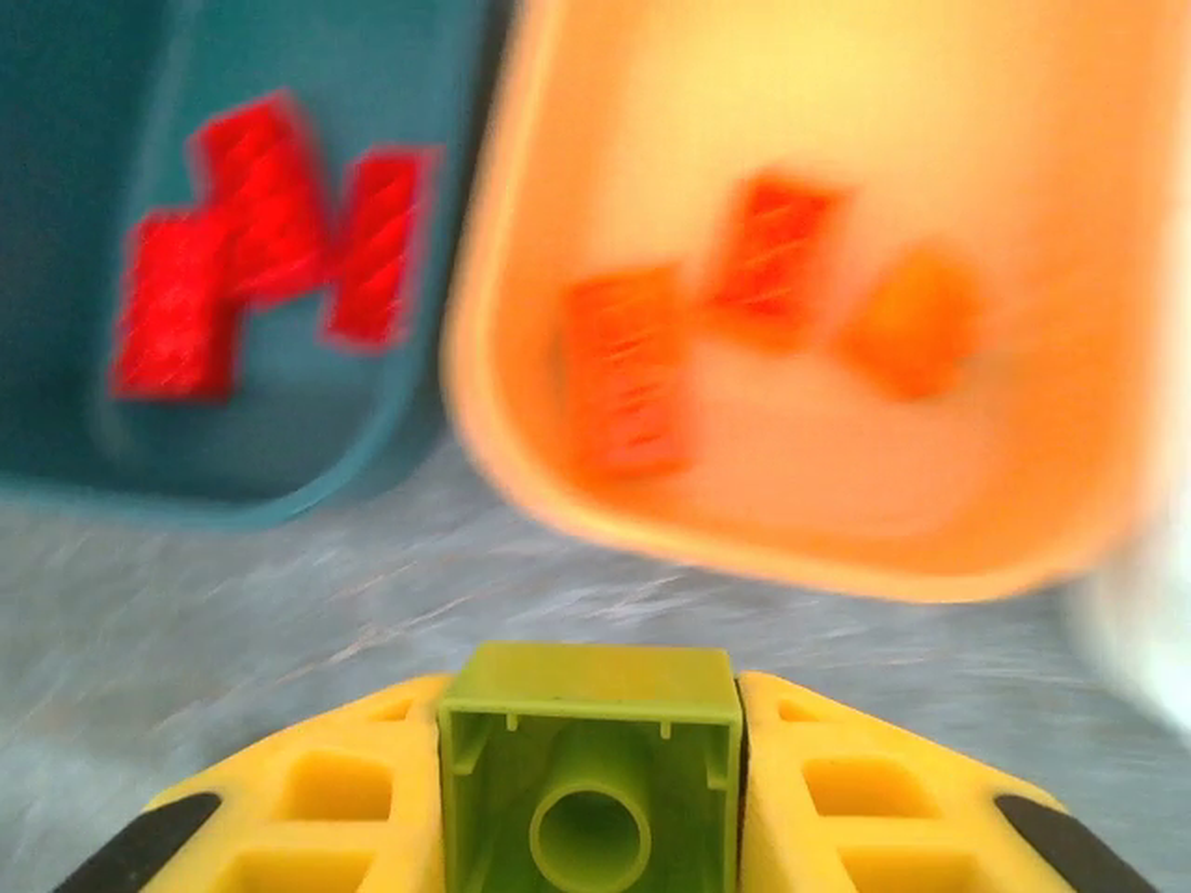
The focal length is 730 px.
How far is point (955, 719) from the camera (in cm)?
21.4
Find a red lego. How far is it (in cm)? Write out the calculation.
Position in the image: (257, 162)
Opposite edges: (243, 107), (291, 296)
Size in the image = √((291 - 243)² + (296 - 107)²) = 195 px
True size ≈ 6.9 cm
Depth = focal length × true size / size in the image = 730 × 6.9 / 195 = 25.8 cm
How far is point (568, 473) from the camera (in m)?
0.225
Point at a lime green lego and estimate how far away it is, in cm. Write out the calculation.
Position in the image: (592, 754)
Opposite edges: (441, 768), (739, 768)
Size in the image = 739 - 441 = 298 px
True size ≈ 2.8 cm
Depth = focal length × true size / size in the image = 730 × 2.8 / 298 = 6.9 cm
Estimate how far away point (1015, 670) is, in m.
0.214
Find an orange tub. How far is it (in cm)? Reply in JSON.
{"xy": [1007, 129], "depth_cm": 23.2}
